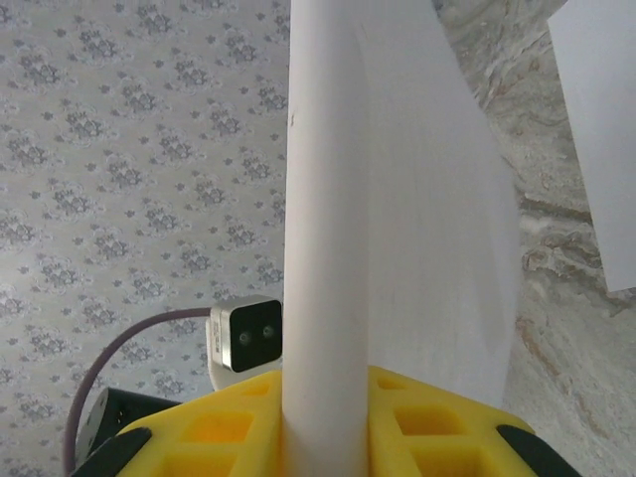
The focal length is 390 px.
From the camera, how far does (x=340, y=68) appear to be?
70 millimetres

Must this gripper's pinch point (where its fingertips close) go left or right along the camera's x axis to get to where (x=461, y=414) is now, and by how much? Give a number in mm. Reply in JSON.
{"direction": "right", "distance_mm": 24}

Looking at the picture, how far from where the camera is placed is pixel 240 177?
0.64 metres

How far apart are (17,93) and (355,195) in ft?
2.17

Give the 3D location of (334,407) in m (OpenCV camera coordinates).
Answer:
(0.003, 0.029, 0.065)

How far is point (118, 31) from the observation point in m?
0.55

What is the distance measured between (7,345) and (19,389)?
0.250 ft

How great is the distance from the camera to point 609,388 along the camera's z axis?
0.29m

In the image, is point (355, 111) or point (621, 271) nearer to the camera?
point (355, 111)

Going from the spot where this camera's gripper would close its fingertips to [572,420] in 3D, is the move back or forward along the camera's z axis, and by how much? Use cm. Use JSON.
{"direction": "forward", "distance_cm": 21.5}

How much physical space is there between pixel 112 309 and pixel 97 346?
67 millimetres

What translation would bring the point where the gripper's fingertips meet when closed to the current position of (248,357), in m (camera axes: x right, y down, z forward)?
(-0.045, 0.039, 0.151)

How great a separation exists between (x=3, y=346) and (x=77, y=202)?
0.825ft

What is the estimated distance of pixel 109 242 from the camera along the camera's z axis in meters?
0.60

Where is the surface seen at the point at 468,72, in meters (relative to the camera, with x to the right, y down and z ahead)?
(0.203, -0.227, 0.523)

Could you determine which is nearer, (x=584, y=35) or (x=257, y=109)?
(x=584, y=35)

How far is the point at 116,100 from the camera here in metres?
0.57

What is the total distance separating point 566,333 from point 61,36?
0.71m

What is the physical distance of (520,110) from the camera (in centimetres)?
42.4

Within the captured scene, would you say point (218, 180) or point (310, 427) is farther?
point (218, 180)

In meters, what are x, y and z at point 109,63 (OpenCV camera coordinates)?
(-0.305, -0.256, 0.559)

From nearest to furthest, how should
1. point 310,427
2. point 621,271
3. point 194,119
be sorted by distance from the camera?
point 310,427, point 621,271, point 194,119

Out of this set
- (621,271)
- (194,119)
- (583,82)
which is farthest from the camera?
(194,119)

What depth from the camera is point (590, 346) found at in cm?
30.6

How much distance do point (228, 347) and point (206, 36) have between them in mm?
527

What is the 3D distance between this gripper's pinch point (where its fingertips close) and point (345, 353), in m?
0.03

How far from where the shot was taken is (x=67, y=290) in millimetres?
601
